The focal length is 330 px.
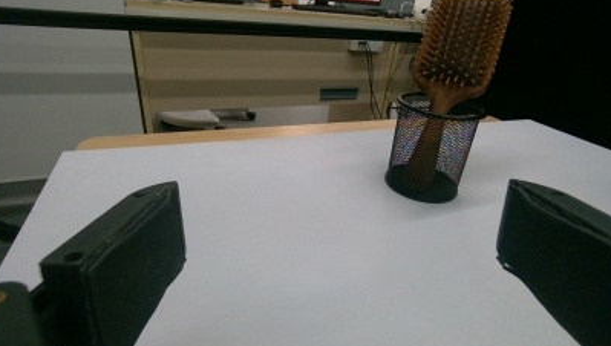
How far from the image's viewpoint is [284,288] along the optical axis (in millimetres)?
236

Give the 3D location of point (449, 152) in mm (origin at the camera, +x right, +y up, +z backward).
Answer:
(144, 21, -331)

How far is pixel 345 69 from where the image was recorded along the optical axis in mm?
1603

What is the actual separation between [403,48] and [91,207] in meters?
1.627

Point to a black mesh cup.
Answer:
(431, 147)

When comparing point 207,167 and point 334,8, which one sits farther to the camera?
point 334,8

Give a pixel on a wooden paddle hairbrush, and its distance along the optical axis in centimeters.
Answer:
(461, 35), 34.9 centimeters

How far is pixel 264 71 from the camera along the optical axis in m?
1.466

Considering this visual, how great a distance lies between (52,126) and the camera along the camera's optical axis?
1218 millimetres

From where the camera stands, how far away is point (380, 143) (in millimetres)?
497

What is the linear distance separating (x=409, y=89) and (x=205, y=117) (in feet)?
3.803

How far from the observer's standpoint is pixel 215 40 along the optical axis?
1.322m

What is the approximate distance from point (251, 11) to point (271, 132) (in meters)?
0.961

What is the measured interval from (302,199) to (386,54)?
4.831 ft

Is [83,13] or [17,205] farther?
[17,205]

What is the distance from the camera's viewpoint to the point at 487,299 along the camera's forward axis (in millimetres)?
241

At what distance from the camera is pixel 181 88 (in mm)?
1374

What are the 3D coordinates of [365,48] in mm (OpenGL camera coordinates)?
(281, 587, -1562)

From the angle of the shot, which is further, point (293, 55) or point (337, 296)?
point (293, 55)
